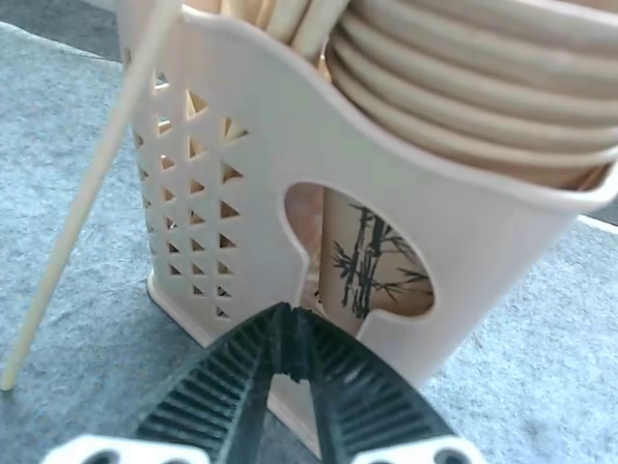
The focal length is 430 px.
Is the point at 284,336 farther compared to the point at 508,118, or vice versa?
the point at 284,336

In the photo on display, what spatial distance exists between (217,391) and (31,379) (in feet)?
0.48

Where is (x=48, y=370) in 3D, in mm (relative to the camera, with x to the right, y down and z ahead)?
(-117, 60, 189)

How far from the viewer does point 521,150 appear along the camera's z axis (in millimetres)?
76

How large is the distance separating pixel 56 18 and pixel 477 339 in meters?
0.45

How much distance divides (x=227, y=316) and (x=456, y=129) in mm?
139

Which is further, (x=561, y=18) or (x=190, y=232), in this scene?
(x=190, y=232)

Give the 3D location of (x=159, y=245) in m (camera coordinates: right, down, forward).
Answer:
(-0.069, 0.006, 0.190)

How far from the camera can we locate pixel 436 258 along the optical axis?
0.09m

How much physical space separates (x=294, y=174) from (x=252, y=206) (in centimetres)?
2.6

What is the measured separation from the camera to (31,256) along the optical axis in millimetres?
226

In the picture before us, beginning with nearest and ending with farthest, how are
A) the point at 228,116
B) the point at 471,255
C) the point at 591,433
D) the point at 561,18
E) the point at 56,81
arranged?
1. the point at 561,18
2. the point at 471,255
3. the point at 228,116
4. the point at 591,433
5. the point at 56,81

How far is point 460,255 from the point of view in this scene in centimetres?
9.1

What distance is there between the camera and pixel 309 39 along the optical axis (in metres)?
0.09

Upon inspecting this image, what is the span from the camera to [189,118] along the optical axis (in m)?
0.13

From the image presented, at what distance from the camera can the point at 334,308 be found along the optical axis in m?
0.14

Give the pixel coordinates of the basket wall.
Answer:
[262, 175]

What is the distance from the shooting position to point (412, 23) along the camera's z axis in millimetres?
72
